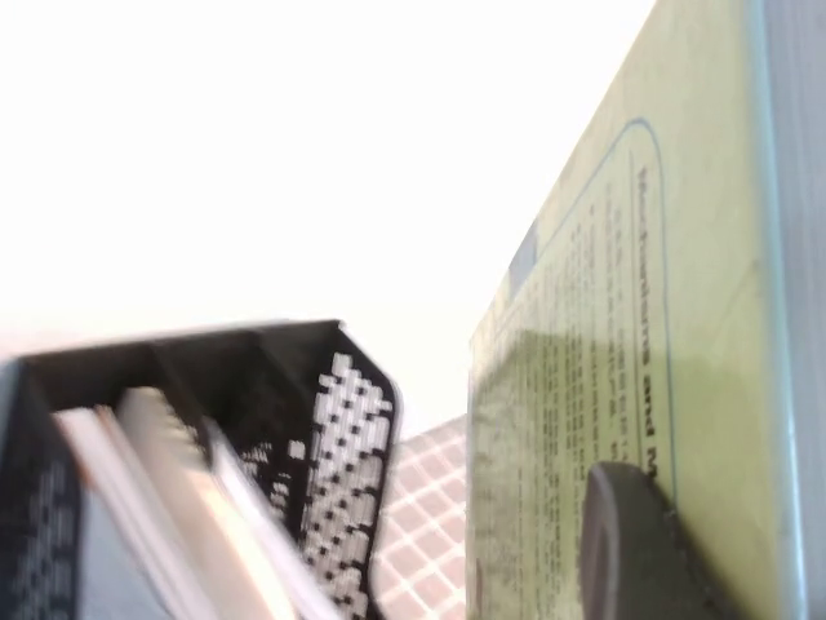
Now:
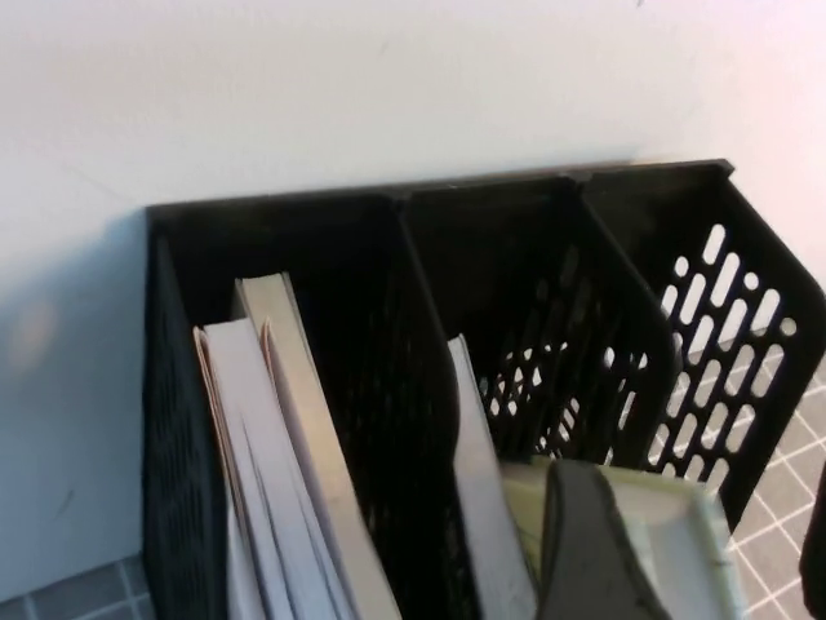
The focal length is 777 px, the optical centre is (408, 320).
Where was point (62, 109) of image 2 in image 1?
out of view
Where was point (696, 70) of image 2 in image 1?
[315, 271]
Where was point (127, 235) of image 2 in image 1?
out of view
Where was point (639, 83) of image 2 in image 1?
[282, 279]
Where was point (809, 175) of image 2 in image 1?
[403, 326]
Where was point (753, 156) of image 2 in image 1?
[363, 317]
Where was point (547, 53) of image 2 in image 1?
[226, 266]
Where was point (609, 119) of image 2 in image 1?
[269, 300]
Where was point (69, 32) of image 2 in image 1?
out of view
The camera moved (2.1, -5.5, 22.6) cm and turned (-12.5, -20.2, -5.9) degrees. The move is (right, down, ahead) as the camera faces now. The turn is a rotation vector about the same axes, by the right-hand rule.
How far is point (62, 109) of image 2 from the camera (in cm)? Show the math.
In image 1: out of view, so can't triangulate
Depth ≈ 24.9 cm
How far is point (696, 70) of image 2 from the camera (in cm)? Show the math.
In image 1: (315, 271)
Lens distortion: small
Without the rotation = (315, 271) rotated by (12.5, 20.2, 5.9) degrees = (611, 96)
Parallax in x = 611 - 696 = -85 px
Pixels from centre = 611 - 408 = 203 px
Depth = (focal length * move right - pixels from centre * move ahead) / parallax = (777 * 2.1 - 203 * 22.6) / (-85) = (1631.7 - 4587.8) / (-85) = -2956.1 / (-85) = 34.8 cm
